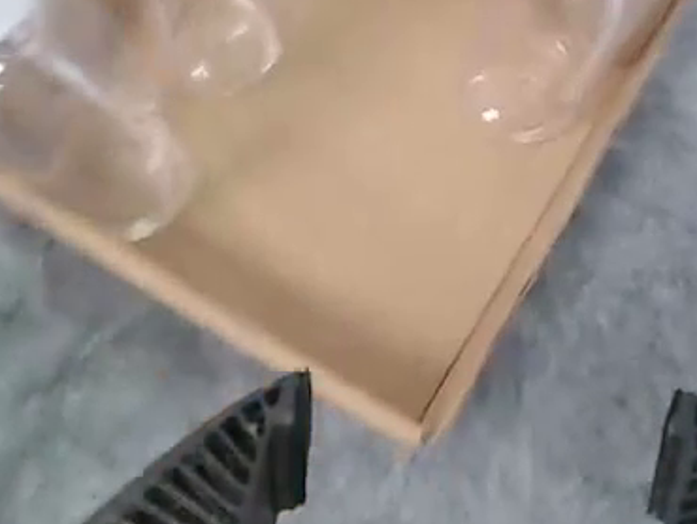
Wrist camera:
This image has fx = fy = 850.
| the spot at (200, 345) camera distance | 26.4 centimetres |
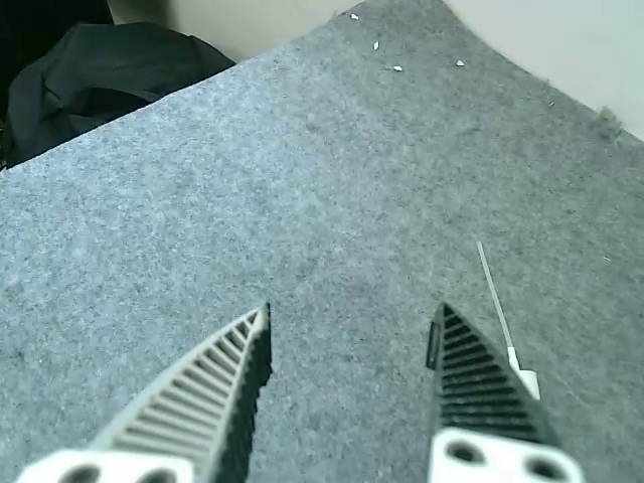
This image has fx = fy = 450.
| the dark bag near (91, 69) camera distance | 63.0 centimetres |
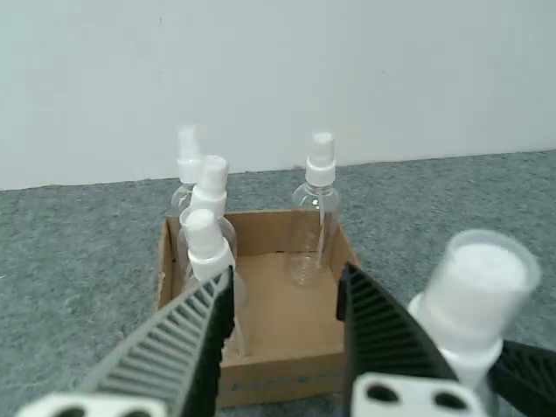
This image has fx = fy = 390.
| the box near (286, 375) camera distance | 25.0 centimetres |
